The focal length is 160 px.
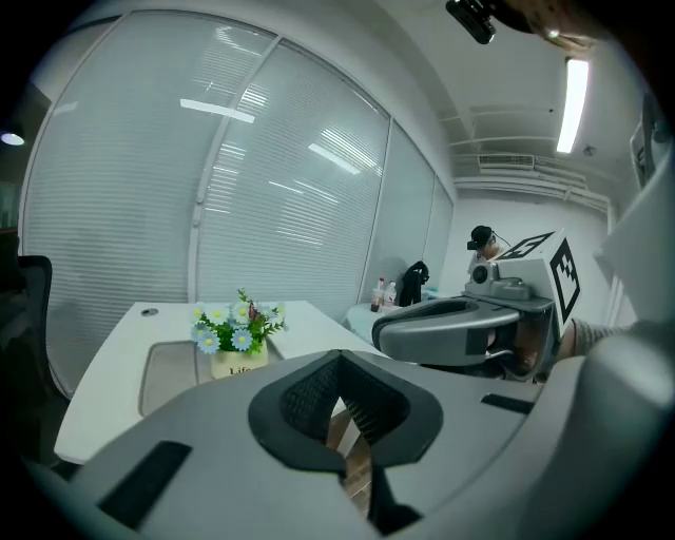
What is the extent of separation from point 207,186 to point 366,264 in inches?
43.91

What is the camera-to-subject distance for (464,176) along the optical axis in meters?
2.266

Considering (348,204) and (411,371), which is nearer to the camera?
(411,371)

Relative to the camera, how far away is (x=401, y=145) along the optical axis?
1252 millimetres

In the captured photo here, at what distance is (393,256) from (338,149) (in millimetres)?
1039

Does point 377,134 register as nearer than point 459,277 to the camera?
Yes

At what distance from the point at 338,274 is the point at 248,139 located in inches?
37.51

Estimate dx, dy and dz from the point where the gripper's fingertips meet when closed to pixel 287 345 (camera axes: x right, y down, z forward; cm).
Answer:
(-16.3, 17.4, 34.3)

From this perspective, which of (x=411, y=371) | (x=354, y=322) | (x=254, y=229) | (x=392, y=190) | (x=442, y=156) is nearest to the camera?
(x=411, y=371)

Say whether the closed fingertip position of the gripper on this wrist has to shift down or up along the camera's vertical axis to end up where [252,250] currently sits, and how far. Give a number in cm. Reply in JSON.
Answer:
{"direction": "up", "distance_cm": 16.0}

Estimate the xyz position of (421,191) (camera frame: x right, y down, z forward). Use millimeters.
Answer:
(972, -939, 1619)

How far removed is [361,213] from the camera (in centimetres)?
111.3

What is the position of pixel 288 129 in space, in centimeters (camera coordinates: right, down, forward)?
(-26.8, -77.5, 67.2)

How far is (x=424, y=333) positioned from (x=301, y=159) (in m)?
0.981

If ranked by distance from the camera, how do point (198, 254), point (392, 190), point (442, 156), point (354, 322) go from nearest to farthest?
point (198, 254), point (354, 322), point (392, 190), point (442, 156)

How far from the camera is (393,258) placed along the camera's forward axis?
4.902ft

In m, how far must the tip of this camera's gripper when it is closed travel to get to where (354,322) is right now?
0.790

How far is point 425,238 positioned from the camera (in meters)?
1.889

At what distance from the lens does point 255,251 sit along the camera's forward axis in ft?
2.461

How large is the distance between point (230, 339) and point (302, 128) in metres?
1.051

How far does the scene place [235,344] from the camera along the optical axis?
8.51 inches

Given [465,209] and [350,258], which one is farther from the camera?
[465,209]

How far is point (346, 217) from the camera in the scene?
1045 mm

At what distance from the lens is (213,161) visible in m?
0.511

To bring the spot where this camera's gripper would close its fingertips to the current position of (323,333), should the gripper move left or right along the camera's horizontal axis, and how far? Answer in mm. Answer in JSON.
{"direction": "left", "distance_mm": 63}

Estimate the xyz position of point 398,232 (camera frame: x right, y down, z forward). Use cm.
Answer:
(57.8, -37.7, 145.2)

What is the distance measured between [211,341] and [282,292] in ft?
2.284
